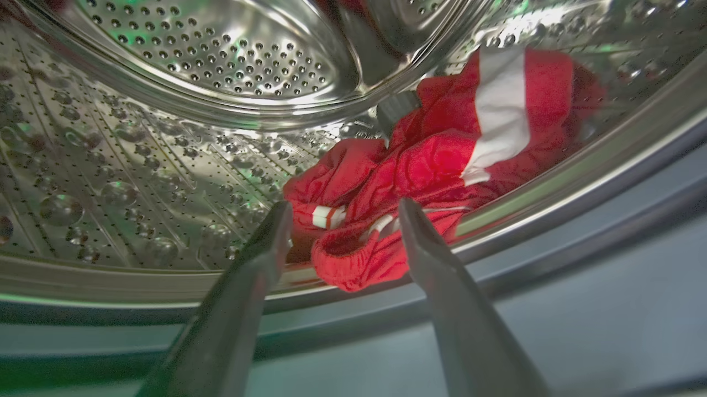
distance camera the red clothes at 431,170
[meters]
0.20 m
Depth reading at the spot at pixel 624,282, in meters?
0.12 m
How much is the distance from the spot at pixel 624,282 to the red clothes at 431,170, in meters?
0.12 m
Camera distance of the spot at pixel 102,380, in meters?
0.10 m
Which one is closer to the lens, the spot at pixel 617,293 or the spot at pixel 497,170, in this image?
the spot at pixel 617,293
